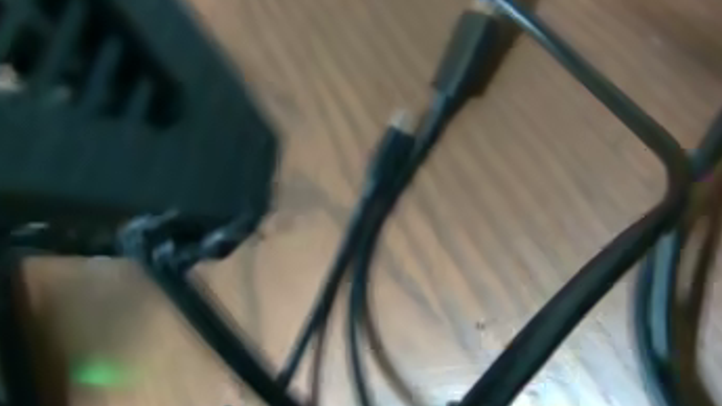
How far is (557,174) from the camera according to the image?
20.2 centimetres

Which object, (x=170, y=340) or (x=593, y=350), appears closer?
(x=593, y=350)

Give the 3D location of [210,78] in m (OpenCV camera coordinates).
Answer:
(-0.017, -0.014, 0.075)

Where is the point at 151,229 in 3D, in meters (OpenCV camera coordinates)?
(-0.022, 0.003, 0.068)

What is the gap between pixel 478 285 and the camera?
0.21 m

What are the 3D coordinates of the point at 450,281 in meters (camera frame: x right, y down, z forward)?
(0.027, 0.024, 0.211)

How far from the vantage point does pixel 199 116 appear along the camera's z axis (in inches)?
2.86

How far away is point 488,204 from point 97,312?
0.20 metres

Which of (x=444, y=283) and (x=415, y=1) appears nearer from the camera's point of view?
(x=444, y=283)

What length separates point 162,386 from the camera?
0.28 m

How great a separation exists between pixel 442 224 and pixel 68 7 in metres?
0.17

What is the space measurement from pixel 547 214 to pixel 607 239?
0.02 metres

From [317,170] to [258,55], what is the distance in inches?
2.74

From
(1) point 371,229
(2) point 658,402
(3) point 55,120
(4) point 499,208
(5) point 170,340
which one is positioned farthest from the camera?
(5) point 170,340

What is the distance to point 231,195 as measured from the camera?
0.07 meters

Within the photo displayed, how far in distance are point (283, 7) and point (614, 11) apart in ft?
0.46

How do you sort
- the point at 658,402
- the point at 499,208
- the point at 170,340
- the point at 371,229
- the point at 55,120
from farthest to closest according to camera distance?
the point at 170,340
the point at 371,229
the point at 499,208
the point at 658,402
the point at 55,120

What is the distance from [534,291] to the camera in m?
0.20

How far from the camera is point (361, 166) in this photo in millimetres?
245

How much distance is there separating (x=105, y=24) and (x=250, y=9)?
250 mm

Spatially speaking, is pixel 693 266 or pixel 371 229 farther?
pixel 371 229

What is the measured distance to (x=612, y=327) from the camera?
18.1 cm

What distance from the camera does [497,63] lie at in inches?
8.84
